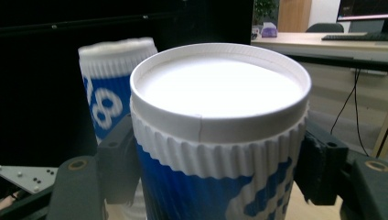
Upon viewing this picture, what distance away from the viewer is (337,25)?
207.2cm

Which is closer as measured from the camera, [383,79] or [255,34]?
[383,79]

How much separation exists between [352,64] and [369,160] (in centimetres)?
128.1

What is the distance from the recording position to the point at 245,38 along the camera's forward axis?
1339 mm

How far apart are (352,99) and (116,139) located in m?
1.68

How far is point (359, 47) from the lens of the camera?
1.09 meters

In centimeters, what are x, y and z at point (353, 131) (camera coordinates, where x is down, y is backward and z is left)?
(16.2, -146.9, -119.1)

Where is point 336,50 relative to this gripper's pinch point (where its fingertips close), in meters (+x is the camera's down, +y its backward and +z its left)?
(-0.364, -1.088, -0.859)

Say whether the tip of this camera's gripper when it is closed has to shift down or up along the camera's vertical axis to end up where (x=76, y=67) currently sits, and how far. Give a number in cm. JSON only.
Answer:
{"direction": "up", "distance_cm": 25.9}

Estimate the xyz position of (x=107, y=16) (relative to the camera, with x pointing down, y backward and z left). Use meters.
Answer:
(-0.582, -1.243, 0.541)

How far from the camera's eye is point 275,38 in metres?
1.74

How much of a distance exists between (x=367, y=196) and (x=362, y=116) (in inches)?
65.80

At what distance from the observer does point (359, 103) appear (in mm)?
1314

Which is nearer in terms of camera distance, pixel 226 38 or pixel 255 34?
pixel 226 38

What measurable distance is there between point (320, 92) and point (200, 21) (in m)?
1.04

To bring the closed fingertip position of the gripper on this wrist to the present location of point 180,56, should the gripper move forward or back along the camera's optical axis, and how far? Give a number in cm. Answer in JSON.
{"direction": "back", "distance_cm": 2.3}

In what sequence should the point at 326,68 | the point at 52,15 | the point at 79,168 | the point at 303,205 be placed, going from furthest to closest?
the point at 326,68 → the point at 52,15 → the point at 303,205 → the point at 79,168

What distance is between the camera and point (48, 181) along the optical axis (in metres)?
0.30

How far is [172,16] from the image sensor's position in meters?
1.52

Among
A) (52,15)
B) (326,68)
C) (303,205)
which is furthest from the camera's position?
(326,68)

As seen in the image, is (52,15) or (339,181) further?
(52,15)

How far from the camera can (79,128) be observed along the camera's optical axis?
127.4 cm

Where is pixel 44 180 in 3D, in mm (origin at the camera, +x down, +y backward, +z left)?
(106, -297, 225)

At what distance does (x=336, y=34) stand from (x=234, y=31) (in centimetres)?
84.9

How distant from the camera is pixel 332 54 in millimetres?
1230

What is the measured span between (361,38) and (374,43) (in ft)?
0.45

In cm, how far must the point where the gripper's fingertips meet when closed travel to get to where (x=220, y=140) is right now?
6.0
